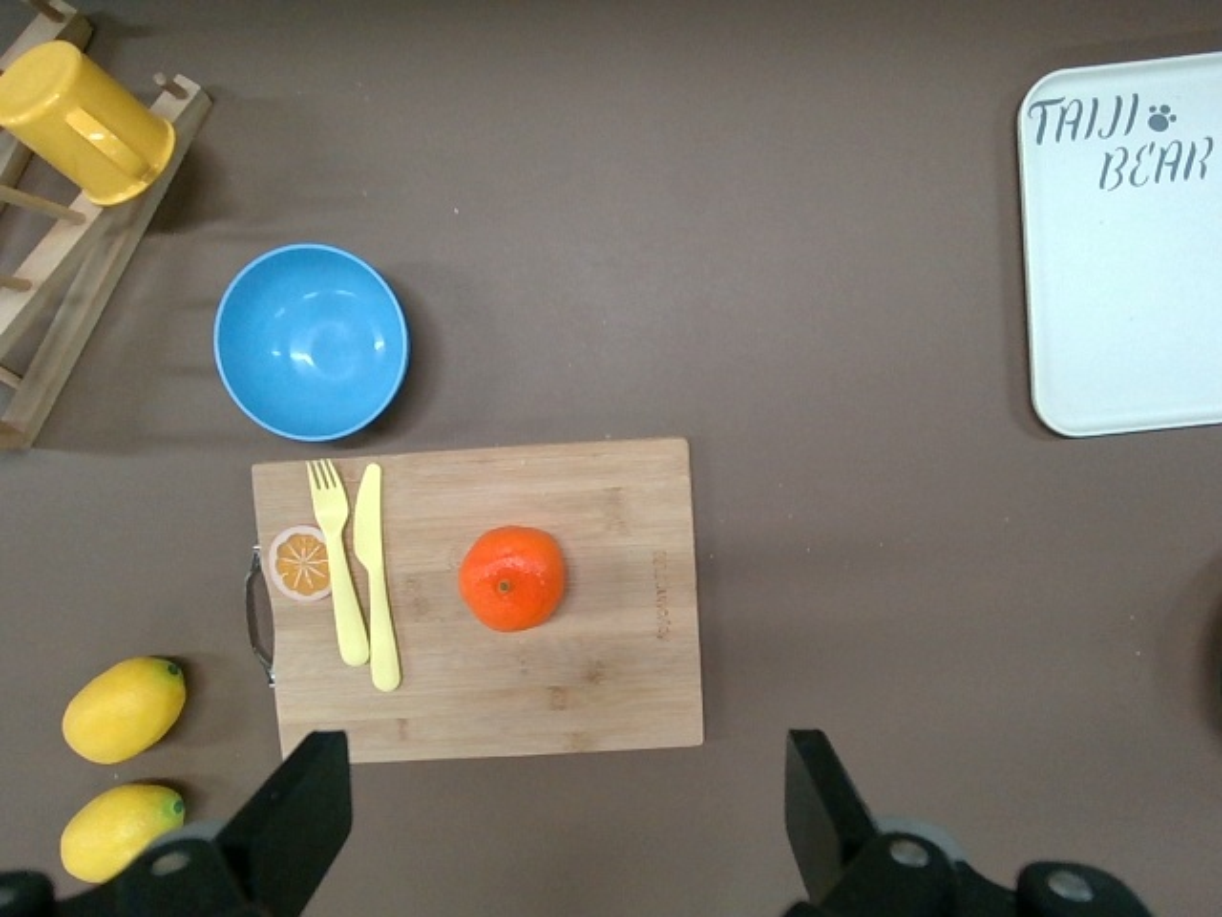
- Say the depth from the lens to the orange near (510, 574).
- Roughly 50.1 centimetres
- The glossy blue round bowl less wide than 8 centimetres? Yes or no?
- No
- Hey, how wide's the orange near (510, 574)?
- Roughly 7.4 centimetres
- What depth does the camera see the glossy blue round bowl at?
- Roughly 54.9 centimetres
